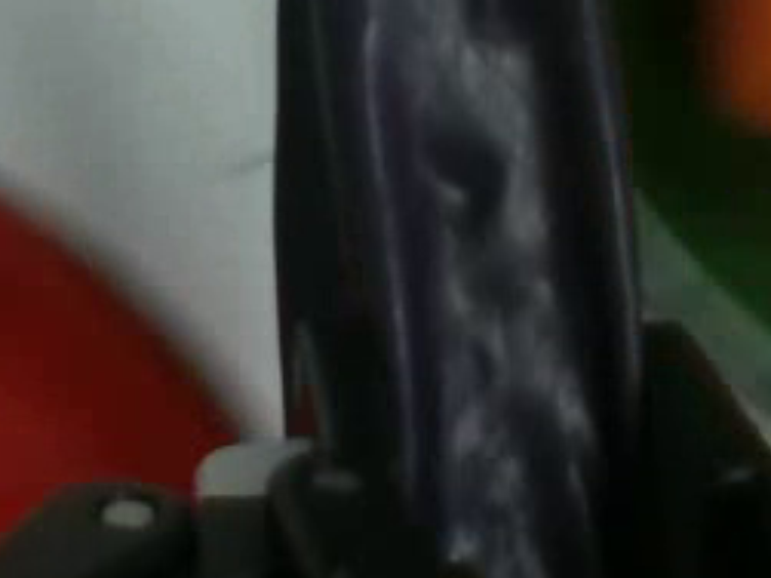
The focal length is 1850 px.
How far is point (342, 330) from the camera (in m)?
0.163
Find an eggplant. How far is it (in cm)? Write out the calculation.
Location: (459, 305)
Edge pixels: (285, 36), (600, 19)
Size in the image = √((600 - 285)² + (36 - 19)²) = 315 px
Actual size ≈ 2.9 cm
Depth = focal length × actual size / size in the image = 1850 × 2.9 / 315 = 17.0 cm
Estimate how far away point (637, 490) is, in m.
0.161
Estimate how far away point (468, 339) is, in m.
0.161
